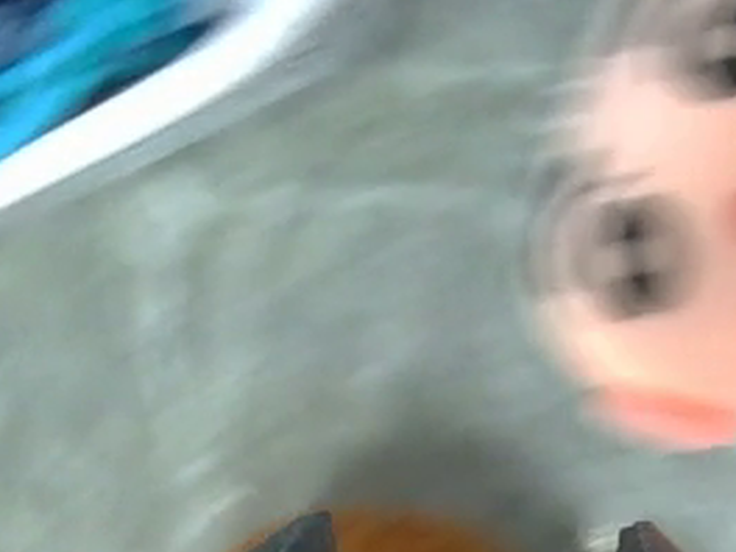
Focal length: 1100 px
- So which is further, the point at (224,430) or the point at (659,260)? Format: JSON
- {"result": "point at (224,430)"}
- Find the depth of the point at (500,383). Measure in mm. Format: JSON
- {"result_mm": 298}
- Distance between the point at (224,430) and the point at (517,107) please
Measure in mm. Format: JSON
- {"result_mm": 129}
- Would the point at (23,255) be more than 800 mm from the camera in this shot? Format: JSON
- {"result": false}
